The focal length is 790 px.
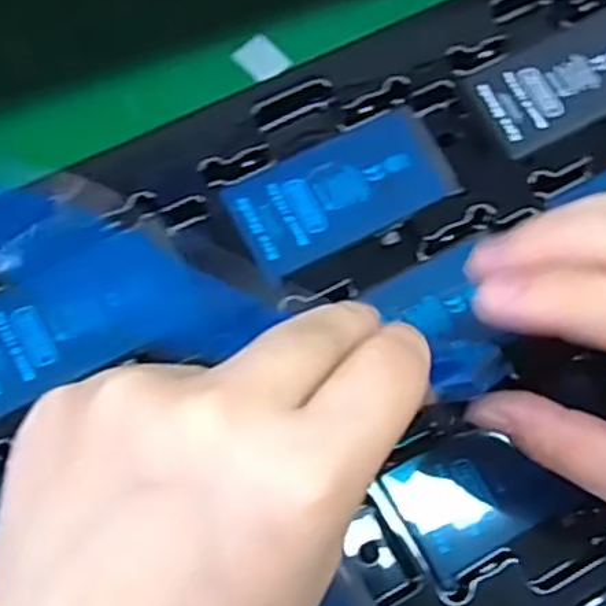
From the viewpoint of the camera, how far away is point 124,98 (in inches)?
15.70

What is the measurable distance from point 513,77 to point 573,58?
28 millimetres

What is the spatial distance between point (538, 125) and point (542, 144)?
11 millimetres

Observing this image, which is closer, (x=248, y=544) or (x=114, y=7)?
(x=248, y=544)

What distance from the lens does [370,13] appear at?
0.48 metres

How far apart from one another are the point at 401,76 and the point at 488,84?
3.7cm

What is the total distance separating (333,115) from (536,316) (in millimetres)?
156

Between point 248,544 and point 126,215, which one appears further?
point 126,215

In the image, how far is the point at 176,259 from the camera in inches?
11.85

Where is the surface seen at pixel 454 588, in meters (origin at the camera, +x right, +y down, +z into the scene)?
(0.052, 0.097, 0.256)

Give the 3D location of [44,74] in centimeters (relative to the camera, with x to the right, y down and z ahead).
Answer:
(-14.3, -12.6, 48.0)

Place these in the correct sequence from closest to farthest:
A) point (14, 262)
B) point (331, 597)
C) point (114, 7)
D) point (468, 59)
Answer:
point (331, 597) < point (14, 262) < point (468, 59) < point (114, 7)

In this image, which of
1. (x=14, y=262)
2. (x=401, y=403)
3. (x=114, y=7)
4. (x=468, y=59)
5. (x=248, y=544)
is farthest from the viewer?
(x=114, y=7)

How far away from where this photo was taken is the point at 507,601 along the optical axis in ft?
0.82

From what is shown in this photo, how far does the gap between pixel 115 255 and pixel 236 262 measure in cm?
4.3

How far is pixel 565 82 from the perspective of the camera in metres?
0.33

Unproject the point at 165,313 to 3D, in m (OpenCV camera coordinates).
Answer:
(-0.049, 0.005, 0.296)

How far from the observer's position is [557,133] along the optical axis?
318mm

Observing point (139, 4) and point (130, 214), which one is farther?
point (139, 4)

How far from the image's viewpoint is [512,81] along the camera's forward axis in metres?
0.33

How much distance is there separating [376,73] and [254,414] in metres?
0.20

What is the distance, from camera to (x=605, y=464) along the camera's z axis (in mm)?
220

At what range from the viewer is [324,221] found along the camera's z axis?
12.09 inches
